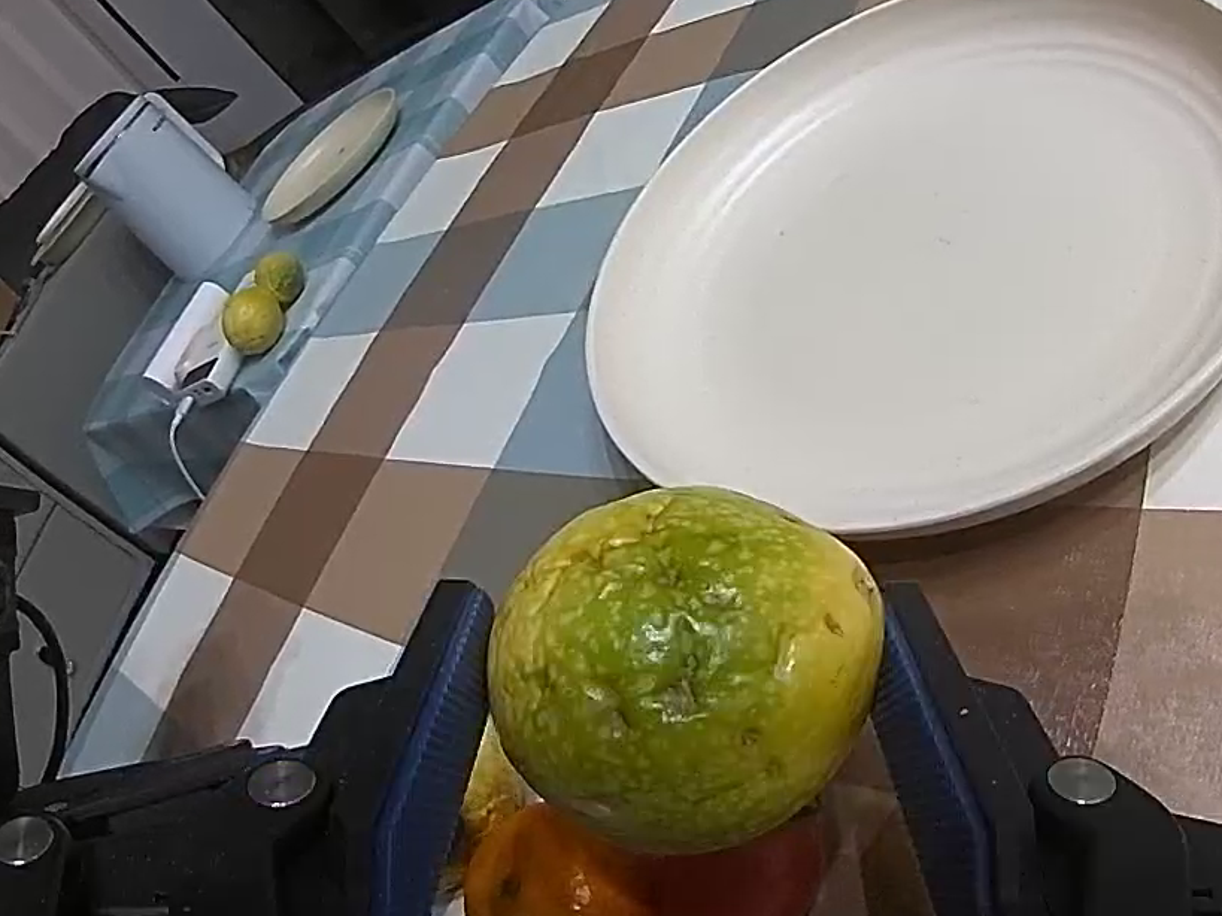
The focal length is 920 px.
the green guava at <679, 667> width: 0.044 metres
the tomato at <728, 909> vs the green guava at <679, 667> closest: the green guava
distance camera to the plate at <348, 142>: 0.925 metres
